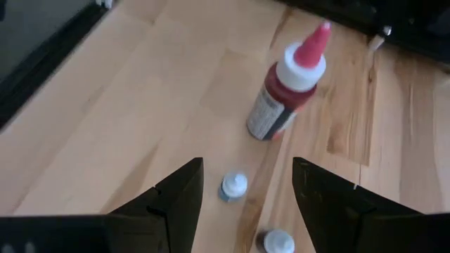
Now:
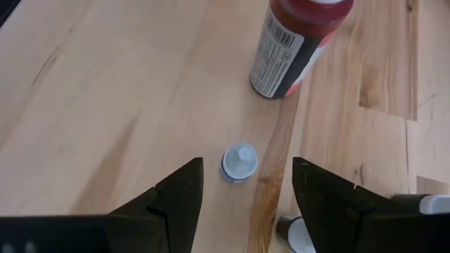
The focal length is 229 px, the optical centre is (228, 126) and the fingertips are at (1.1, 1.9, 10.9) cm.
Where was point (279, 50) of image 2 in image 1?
[268, 110]
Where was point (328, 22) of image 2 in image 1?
[299, 100]
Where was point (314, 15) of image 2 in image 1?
[290, 95]
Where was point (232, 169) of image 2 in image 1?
[228, 190]
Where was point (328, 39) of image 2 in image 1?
[300, 108]
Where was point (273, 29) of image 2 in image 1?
[265, 96]
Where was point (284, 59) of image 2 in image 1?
[271, 116]
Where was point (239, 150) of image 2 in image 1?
[235, 175]
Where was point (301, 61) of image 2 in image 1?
[283, 119]
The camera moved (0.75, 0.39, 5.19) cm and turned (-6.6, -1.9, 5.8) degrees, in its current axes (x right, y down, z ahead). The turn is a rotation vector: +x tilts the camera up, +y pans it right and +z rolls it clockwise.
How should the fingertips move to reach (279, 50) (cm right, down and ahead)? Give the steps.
In image 1: (268, 110)
Lens distortion: small
Without the rotation = (268, 110) rotated by (6.6, 1.9, -5.8) degrees = (273, 79)
Disparity in y = 79 - 50 = 29 px
Pixels from centre = 79 - 126 = -47 px
Depth = (focal length · move down - pixels from centre · move ahead) / disparity = (229 · 0.39 - (-47) · 5.19) / 29 = (89.31 - (-243.93)) / 29 = 333.24 / 29 = 11.5 cm
Right of the camera = (x - centre x) · depth / focal length = (279 - 228) · 11.5 / 229 = 2.6 cm
Down from the camera = (y - centre y) · depth / focal length = (50 - 126) · 11.5 / 229 = -3.8 cm
Offset = (right, down, depth) - fingertips = (2.6, -3.8, 11.5) - (1.1, 1.9, 10.9) = (1.5, -5.7, 0.6) cm
Would the fingertips close on that exact spot? no
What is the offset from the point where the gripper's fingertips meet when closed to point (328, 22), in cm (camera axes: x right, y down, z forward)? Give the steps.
In image 1: (299, 100)
Lens distortion: small
Without the rotation = (299, 100) rotated by (6.6, 1.9, -5.8) degrees = (305, 65)
Disparity in y = 65 - 22 = 43 px
Pixels from centre = 65 - 126 = -61 px
Depth = (focal length · move down - pixels from centre · move ahead) / disparity = (229 · 0.39 - (-61) · 5.19) / 43 = (89.31 - (-316.59)) / 43 = 405.9 / 43 = 9.4 cm
Right of the camera = (x - centre x) · depth / focal length = (328 - 228) · 9.4 / 229 = 4.1 cm
Down from the camera = (y - centre y) · depth / focal length = (22 - 126) · 9.4 / 229 = -4.3 cm
Offset = (right, down, depth) - fingertips = (4.1, -4.3, 9.4) - (1.1, 1.9, 10.9) = (3.0, -6.2, -1.5) cm
Would the fingertips close on that exact spot? no
